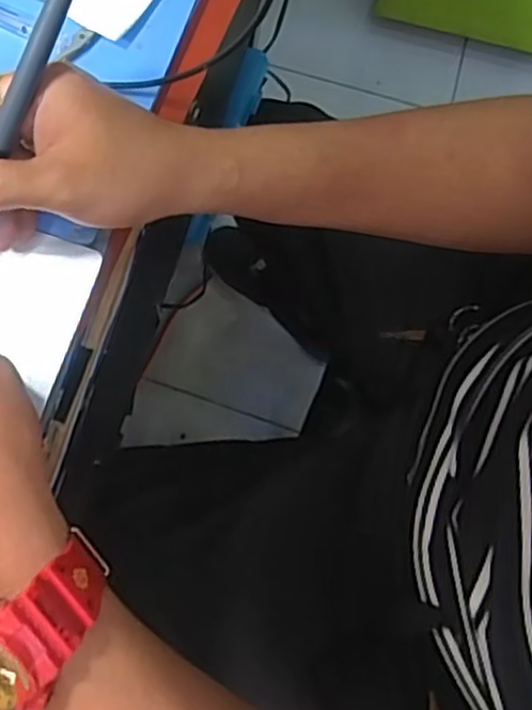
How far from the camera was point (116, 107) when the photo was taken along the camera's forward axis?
1.088 feet

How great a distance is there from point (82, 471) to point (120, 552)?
86 mm

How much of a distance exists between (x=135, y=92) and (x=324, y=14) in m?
1.043

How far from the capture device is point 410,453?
1.933ft

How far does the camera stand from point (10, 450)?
0.316 metres

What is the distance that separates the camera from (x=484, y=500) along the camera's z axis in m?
0.448

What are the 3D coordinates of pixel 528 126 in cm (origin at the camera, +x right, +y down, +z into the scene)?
(14.0, -12.4, 39.7)

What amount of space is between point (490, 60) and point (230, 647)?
112.4 cm

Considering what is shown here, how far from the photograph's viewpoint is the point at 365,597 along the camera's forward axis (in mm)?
556

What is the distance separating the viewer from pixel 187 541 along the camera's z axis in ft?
1.926

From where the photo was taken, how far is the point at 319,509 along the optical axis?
604mm

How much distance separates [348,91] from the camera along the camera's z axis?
4.256ft

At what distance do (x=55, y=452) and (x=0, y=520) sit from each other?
8.8cm

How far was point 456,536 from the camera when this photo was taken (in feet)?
1.512

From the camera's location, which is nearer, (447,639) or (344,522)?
(447,639)

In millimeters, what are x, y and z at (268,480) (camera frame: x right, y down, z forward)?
(-2, 93, 633)

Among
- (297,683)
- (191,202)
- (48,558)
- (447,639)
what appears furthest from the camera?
(297,683)

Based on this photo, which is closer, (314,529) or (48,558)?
(48,558)

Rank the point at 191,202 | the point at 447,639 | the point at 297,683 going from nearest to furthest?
the point at 191,202
the point at 447,639
the point at 297,683

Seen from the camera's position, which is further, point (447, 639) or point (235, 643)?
point (235, 643)

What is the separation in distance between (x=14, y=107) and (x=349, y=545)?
0.397 meters

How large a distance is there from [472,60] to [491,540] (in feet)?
3.619

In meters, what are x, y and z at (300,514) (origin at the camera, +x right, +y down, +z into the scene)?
(0.022, 0.111, 0.603)
